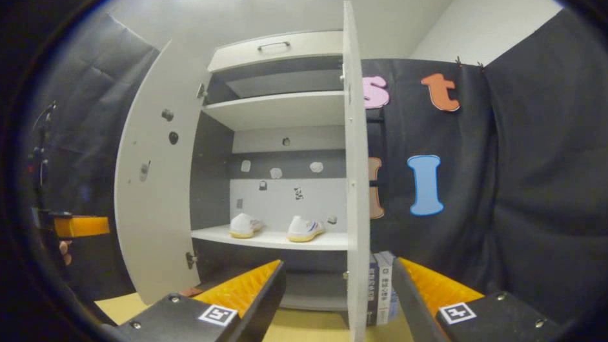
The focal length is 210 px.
**Find the depth of the spot at pixel <499, 162>.
A. 38.5 cm B. 68.8 cm**
B.

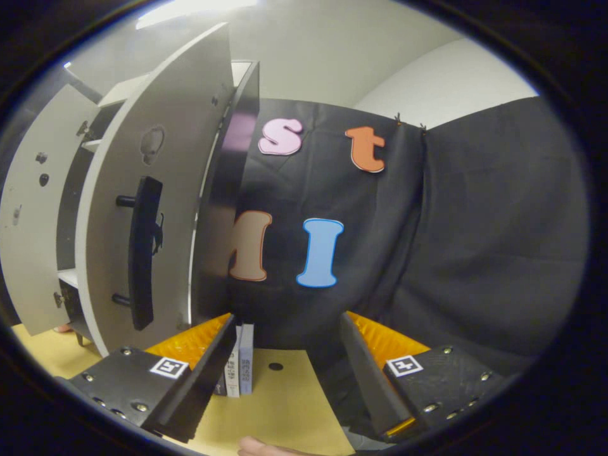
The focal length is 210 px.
**Find the depth of the spot at pixel <345, 259>.
A. 143.4 cm B. 81.9 cm**
B.

